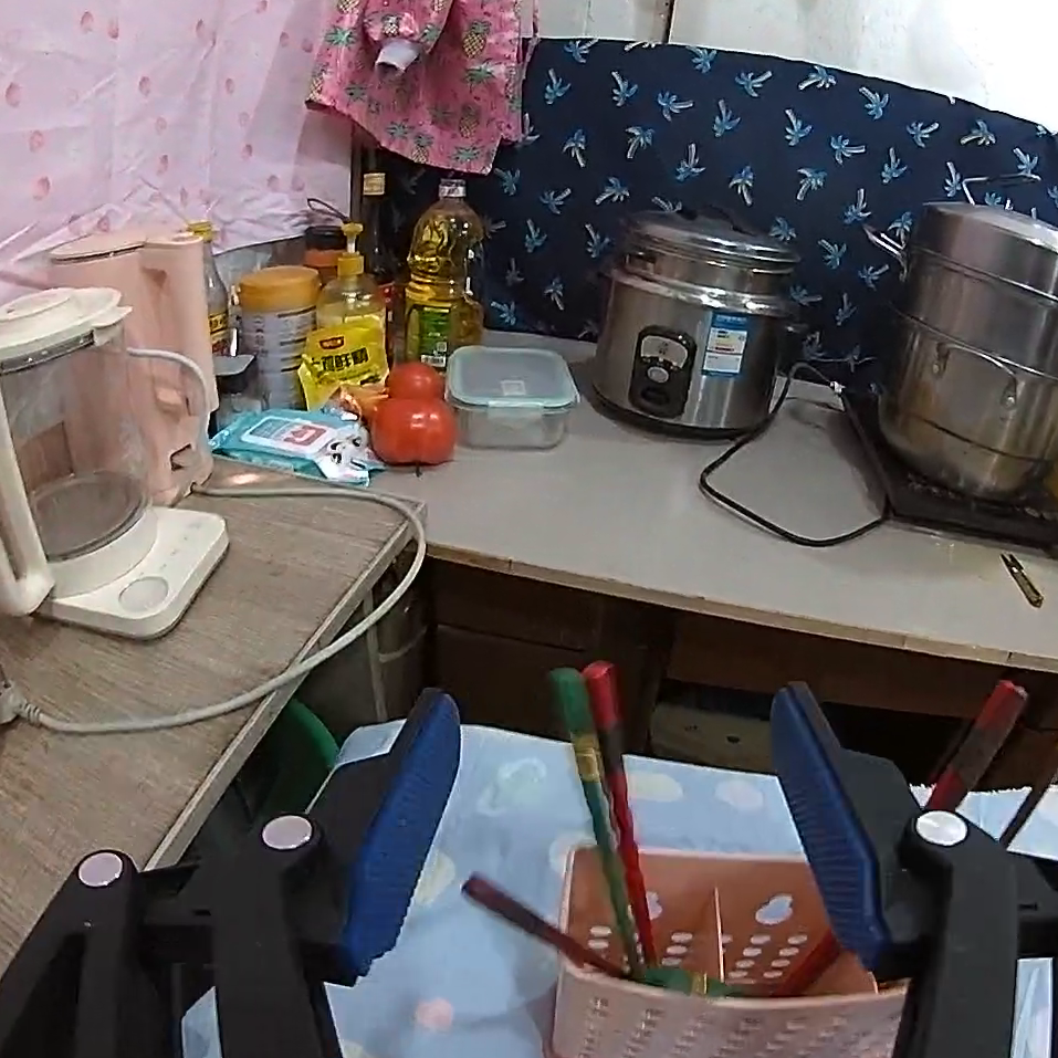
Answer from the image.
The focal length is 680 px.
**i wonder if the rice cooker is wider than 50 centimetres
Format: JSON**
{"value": false}

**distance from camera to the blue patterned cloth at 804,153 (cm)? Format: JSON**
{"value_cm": 87.7}

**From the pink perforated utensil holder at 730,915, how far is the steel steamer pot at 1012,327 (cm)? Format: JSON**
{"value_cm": 63.5}

